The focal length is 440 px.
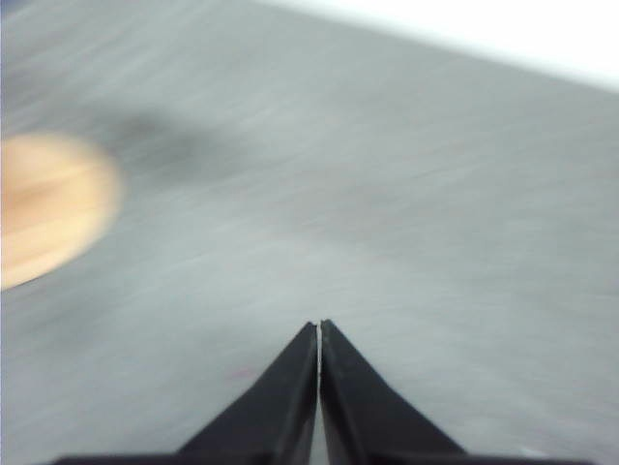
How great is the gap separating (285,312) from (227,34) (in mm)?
406

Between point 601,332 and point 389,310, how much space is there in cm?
16.5

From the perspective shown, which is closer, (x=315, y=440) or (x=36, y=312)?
(x=315, y=440)

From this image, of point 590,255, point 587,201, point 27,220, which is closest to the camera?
point 27,220

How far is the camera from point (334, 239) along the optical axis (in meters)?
0.366

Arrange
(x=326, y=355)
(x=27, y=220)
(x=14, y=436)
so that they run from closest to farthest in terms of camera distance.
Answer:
(x=326, y=355) → (x=14, y=436) → (x=27, y=220)

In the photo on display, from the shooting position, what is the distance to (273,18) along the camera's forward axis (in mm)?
603

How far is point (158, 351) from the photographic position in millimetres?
286

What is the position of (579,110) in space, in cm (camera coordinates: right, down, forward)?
(32.4, -14.9, 54.5)

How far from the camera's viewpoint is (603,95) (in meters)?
0.576

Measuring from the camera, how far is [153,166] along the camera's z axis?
0.396 metres

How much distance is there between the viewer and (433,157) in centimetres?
45.4

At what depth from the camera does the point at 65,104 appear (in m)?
0.436

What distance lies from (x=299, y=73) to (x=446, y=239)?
28.0cm

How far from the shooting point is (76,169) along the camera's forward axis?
0.364 m

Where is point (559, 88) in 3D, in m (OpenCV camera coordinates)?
(0.315, -0.186, 0.573)

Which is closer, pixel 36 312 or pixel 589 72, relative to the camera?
pixel 36 312

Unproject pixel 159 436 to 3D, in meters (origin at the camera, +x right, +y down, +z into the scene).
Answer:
(-0.091, 0.118, 0.254)

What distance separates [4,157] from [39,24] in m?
0.258

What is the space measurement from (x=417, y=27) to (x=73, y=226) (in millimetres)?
532

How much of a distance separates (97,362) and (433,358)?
0.728ft

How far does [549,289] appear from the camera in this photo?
35.9 centimetres
